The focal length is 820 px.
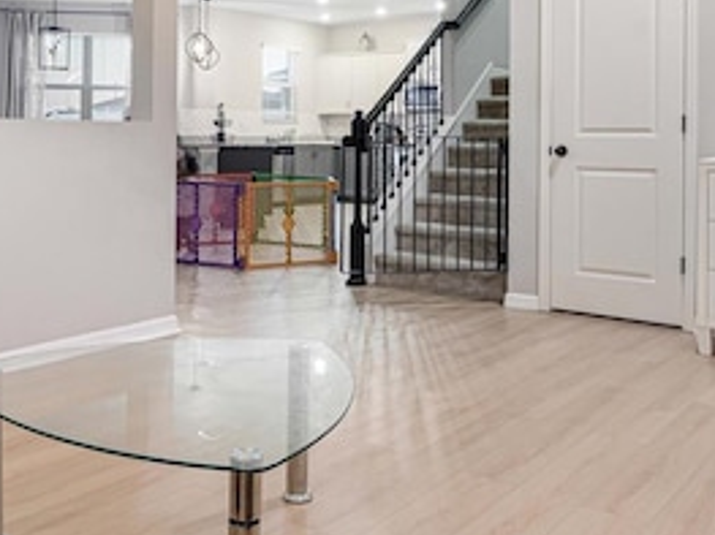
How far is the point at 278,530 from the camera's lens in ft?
6.98

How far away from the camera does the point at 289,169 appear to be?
9834 mm

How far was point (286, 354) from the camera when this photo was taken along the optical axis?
2412mm

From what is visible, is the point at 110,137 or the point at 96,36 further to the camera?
the point at 96,36

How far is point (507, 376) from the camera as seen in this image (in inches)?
142

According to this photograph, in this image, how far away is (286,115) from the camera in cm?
1211

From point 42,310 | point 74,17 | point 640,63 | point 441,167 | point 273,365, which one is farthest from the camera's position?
point 74,17

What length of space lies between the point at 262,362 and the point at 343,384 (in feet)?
1.15

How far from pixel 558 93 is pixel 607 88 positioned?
276 mm

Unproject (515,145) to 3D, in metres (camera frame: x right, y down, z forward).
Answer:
(0.92, -0.75, 4.99)

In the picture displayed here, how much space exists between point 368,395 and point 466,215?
300cm

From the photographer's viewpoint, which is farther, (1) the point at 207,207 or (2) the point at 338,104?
(2) the point at 338,104

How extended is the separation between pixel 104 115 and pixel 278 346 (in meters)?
9.44

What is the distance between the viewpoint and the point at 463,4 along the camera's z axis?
693 centimetres

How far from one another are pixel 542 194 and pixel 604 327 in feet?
2.71

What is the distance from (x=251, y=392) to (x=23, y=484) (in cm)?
78

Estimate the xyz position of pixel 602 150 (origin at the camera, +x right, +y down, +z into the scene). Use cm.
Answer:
(133, -67, 469)

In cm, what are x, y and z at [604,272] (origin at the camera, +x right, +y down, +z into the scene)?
(134, 0, 475)

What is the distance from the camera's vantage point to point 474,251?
5896 mm

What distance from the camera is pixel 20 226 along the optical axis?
334 cm

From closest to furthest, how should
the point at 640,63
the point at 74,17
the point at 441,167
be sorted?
1. the point at 640,63
2. the point at 441,167
3. the point at 74,17

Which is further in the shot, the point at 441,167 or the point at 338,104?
the point at 338,104

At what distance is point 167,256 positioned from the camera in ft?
13.3
